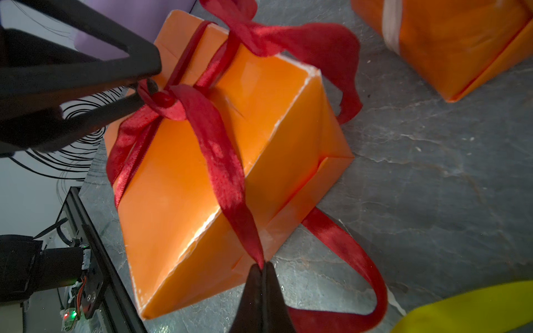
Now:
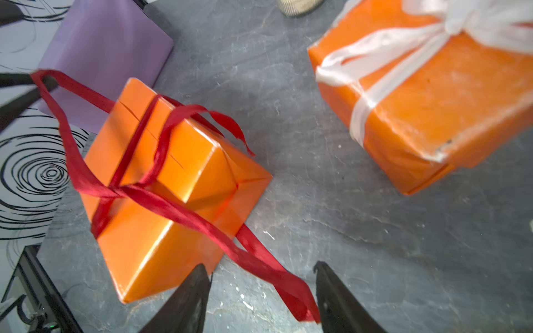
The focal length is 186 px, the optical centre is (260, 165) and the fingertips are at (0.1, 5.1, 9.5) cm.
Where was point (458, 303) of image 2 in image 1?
[513, 228]
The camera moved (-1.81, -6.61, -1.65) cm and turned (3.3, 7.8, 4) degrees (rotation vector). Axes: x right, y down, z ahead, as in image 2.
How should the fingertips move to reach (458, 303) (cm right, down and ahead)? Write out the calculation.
Same point in image 1: (513, 228)
Lens distortion: small
Without the rotation = (513, 228) rotated by (-3.3, -7.8, -4) degrees = (458, 215)
Parallax in y = 215 − 303 = -88 px
Pixels from centre = 215 − 165 = 50 px
Depth = (focal length × move down − pixels from centre × move ahead) ÷ parallax = (186 × (-6.61) − 50 × (-1.65)) ÷ (-88) = (-1229.46 − (-82.5)) ÷ (-88) = -1146.96 ÷ (-88) = 13.0 cm
Right of the camera ≈ 13.9 cm
Down from the camera ≈ 9.0 cm
Offset = (right, down, depth) − fingertips = (13.9, 9.0, 13.0) − (0.1, 5.1, 9.5) = (13.8, 3.9, 3.5) cm
Between the fingers? no
